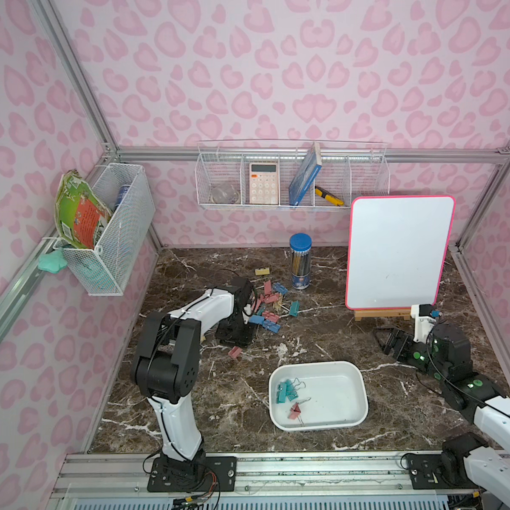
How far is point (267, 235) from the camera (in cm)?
124.9
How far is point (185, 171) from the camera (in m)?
1.034
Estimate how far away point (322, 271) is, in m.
1.152
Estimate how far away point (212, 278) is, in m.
1.139
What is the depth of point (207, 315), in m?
0.602
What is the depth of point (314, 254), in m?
1.211
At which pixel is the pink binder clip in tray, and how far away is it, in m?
(295, 410), 0.804 m
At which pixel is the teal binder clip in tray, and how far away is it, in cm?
(285, 389), 86.3 cm
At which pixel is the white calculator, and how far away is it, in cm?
(264, 177), 96.4 cm
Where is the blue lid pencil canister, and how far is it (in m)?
(300, 243), 0.971 m
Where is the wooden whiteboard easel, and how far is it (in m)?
(368, 313), 0.987 m
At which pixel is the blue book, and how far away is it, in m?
(301, 187), 0.920 m
